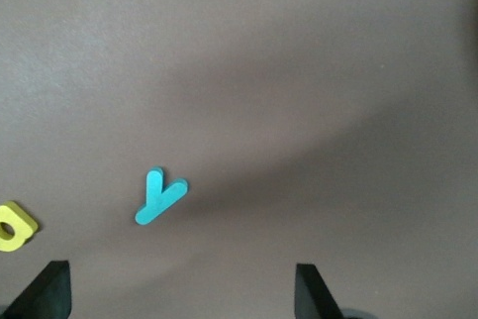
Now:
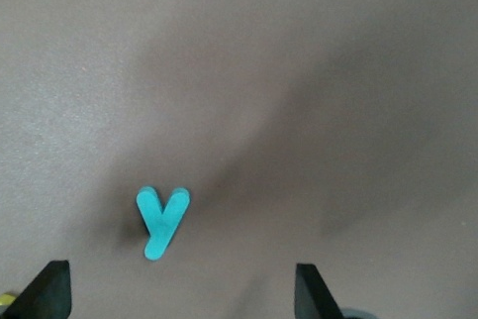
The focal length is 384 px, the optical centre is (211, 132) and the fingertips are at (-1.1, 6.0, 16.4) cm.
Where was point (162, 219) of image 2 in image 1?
[160, 197]
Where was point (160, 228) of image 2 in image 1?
[156, 203]
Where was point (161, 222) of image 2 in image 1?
[158, 199]
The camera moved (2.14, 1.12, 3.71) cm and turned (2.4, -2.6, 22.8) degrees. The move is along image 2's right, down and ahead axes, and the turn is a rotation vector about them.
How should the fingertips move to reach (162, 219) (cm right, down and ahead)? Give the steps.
Same point in image 1: (160, 197)
Lens distortion: small
Without the rotation = (160, 197) rotated by (-2.4, 2.6, -22.8) degrees = (209, 224)
Parallax in x = 209 − 162 = 47 px
Pixels from centre = 209 − 211 = -2 px
Depth = (focal length × move right − pixels from centre × move ahead) / parallax = (384 × 2.14 − (-2) × 3.71) / 47 = (821.76 − (-7.42)) / 47 = 829.18 / 47 = 17.6 cm
Right of the camera = (x − centre x) × depth / focal length = (162 − 211) × 17.6 / 384 = -2.2 cm
Down from the camera = (y − centre y) × depth / focal length = (219 − 132) × 17.6 / 384 = 4.0 cm
From the fingertips = (right, down, depth) − fingertips = (-2.2, 4.0, 17.6) − (-1.1, 6.0, 16.4) = (-1.1, -2.0, 1.2) cm
If I closed now, would that point be between the fingertips? no
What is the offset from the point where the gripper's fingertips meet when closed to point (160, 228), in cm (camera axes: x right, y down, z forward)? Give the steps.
Same point in image 1: (156, 203)
Lens distortion: small
Without the rotation = (156, 203) rotated by (-2.4, 2.6, -22.8) degrees = (208, 232)
Parallax in x = 208 − 160 = 48 px
Pixels from centre = 208 − 211 = -3 px
Depth = (focal length × move right − pixels from centre × move ahead) / parallax = (384 × 2.14 − (-3) × 3.71) / 48 = (821.76 − (-11.13)) / 48 = 832.89 / 48 = 17.4 cm
Right of the camera = (x − centre x) × depth / focal length = (160 − 211) × 17.4 / 384 = -2.3 cm
Down from the camera = (y − centre y) × depth / focal length = (228 − 132) × 17.4 / 384 = 4.3 cm
From the fingertips = (right, down, depth) − fingertips = (-2.3, 4.3, 17.4) − (-1.1, 6.0, 16.4) = (-1.2, -1.7, 1.0) cm
If I closed now, would that point be between the fingertips? maybe
